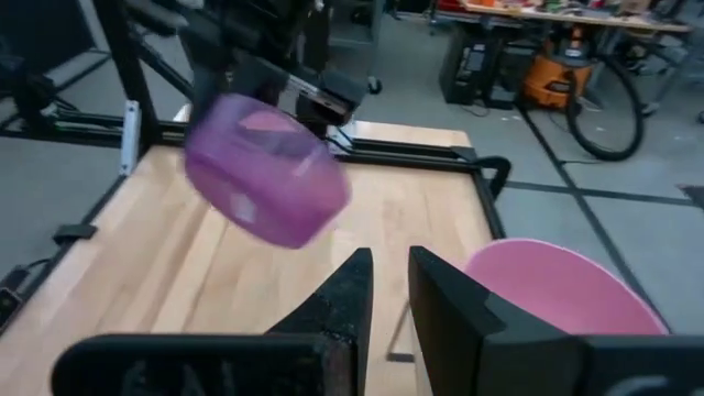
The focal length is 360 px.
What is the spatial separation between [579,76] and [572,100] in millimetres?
197

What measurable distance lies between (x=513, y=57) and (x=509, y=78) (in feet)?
0.566

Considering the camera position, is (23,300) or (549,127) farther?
(549,127)

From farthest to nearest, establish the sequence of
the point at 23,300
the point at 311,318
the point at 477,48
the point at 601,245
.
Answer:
the point at 477,48, the point at 601,245, the point at 23,300, the point at 311,318

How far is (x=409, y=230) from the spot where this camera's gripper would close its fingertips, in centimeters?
57.0

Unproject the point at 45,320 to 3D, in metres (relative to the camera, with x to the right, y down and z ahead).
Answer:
(-0.422, 0.164, 0.483)

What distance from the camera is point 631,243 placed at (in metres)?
1.917

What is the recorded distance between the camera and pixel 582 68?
2.776m

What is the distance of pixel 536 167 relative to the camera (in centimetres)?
238.7

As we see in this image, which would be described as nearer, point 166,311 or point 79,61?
point 166,311

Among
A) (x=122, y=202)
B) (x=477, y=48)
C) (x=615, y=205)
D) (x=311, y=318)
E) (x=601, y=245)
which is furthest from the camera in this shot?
(x=477, y=48)

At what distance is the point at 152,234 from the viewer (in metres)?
0.605

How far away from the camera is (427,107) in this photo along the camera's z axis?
2896 millimetres

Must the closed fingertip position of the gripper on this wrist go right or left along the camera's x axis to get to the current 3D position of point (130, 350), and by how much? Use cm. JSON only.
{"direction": "left", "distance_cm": 3.3}

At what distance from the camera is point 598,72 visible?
3.033 metres

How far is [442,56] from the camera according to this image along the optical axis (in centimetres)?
381.1

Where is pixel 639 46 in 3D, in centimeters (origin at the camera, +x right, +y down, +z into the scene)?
(269.0, -144.8, 330.7)

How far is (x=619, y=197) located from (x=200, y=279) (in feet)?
8.340

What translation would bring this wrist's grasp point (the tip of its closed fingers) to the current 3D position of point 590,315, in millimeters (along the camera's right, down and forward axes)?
(182, 75, 178)

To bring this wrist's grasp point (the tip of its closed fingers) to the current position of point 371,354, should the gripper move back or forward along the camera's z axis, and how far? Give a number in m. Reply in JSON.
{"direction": "forward", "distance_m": 0.382}

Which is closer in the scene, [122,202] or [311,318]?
[311,318]

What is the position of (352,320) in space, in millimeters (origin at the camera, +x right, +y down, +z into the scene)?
(0, 21, 63)

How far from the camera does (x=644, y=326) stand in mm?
256

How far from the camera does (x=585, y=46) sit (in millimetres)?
2853

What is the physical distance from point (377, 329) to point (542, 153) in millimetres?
2457

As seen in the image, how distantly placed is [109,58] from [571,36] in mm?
3859

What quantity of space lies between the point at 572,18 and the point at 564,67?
355 mm
